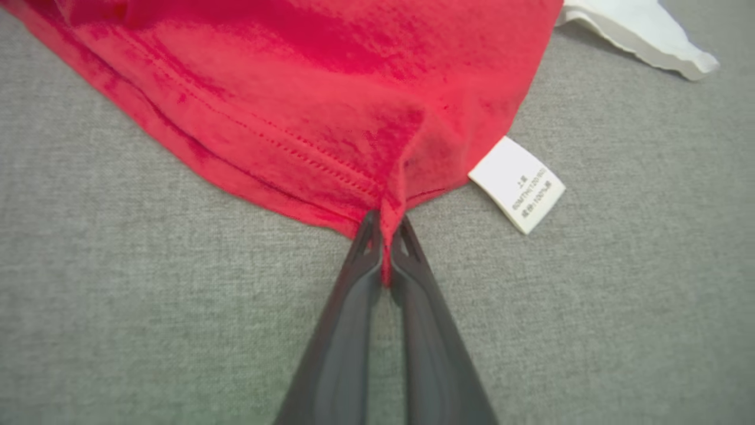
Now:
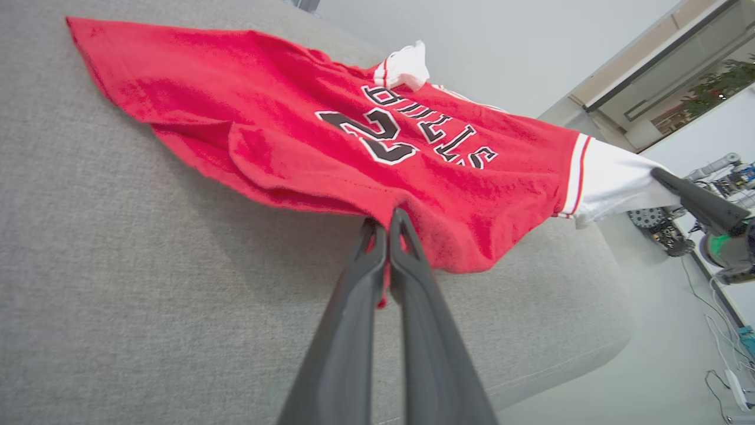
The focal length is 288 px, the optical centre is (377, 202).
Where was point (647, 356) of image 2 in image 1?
out of view
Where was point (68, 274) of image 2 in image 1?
[93, 270]
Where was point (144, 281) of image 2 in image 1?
[209, 270]
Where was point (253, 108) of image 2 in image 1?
out of view
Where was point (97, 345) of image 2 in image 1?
[150, 387]
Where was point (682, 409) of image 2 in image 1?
out of view
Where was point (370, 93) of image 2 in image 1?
out of view
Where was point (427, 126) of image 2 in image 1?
out of view
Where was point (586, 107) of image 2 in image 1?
out of view
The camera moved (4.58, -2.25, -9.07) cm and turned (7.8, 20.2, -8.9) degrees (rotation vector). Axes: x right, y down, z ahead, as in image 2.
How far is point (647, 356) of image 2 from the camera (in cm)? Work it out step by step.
In image 1: out of view, so can't triangulate
Estimated depth ≈ 116.3 cm
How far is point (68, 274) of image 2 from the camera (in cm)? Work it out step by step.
In image 1: (93, 270)
Lens distortion: too large to triangulate
Estimated depth ≈ 13.4 cm
